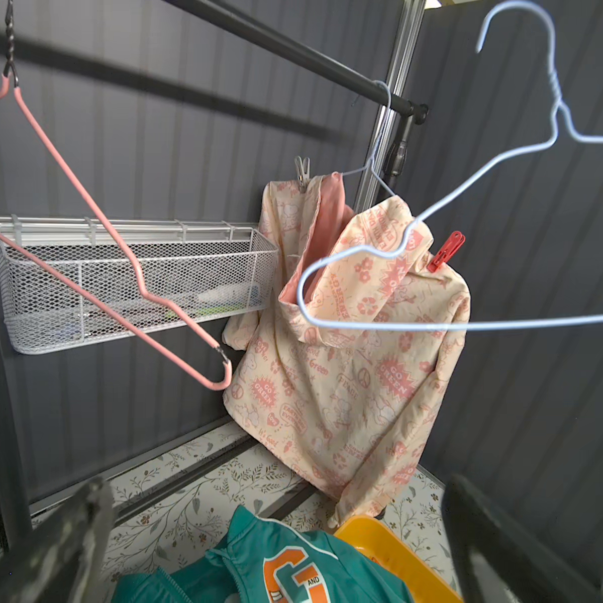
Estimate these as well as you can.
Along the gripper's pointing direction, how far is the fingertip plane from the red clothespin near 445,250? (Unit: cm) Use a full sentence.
Ignoring sideways offset, the red clothespin near 445,250 is ahead of the fingertips along the gripper's axis by 35.9 centimetres.
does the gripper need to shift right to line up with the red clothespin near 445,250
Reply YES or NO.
YES.
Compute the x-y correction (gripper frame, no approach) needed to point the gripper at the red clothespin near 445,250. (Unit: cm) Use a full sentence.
To center the red clothespin near 445,250 on the tool axis, the gripper moves 22.5 centimetres right and 5.7 centimetres down.
